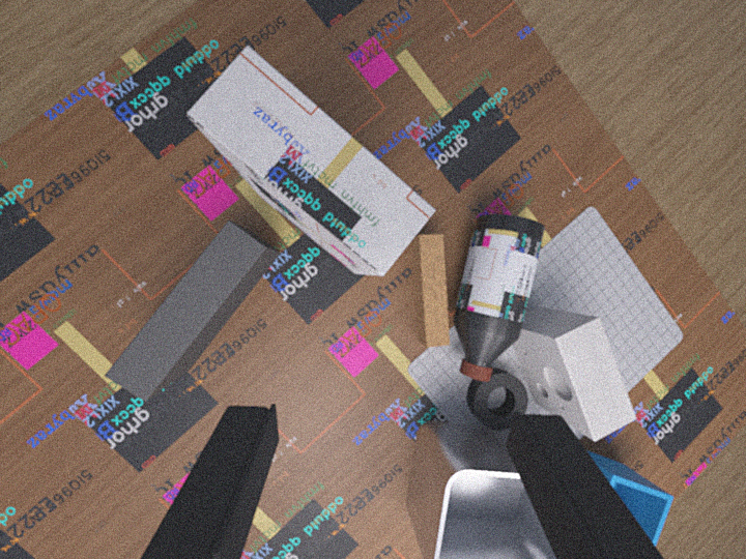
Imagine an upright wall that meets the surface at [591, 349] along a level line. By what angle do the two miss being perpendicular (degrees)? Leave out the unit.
0
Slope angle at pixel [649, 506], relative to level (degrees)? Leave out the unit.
90
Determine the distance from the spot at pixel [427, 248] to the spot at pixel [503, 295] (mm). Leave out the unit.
82
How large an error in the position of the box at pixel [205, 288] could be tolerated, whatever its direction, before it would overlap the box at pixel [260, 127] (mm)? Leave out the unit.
31
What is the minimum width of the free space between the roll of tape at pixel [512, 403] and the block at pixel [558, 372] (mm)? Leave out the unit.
12
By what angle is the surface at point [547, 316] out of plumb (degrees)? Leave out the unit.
0
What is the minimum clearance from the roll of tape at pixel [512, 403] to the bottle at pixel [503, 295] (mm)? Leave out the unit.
11
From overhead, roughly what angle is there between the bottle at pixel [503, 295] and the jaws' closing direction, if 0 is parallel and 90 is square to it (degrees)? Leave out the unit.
79
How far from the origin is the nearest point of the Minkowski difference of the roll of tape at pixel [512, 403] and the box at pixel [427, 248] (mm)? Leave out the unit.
60
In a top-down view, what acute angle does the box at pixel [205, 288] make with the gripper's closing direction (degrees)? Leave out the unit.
55
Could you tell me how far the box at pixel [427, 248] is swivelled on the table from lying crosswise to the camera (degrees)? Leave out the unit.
86
